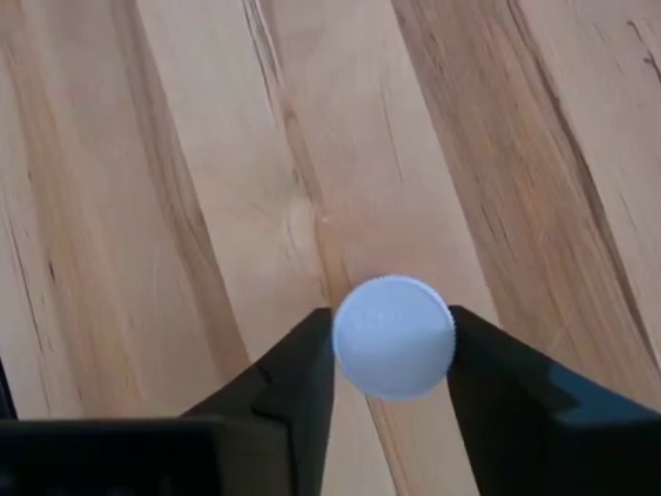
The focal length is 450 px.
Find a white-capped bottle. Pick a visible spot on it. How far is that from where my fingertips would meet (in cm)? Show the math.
Where the fingertips would meet: at (394, 325), depth ≈ 10.9 cm
White-capped bottle: at (394, 338), depth ≈ 9.4 cm
Forward = object depth - fingertip depth = 9.4 - 10.9 = -1.5 cm
Right of the fingertips ≈ -0.2 cm
Down from the fingertips ≈ 0.0 cm
Distance = √(forward² + right² + down²) = √((-1.5)² + (-0.2)² + 0.0²) = 1.5 cm
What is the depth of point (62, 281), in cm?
16.7
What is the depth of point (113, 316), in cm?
16.6
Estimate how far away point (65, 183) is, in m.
0.17
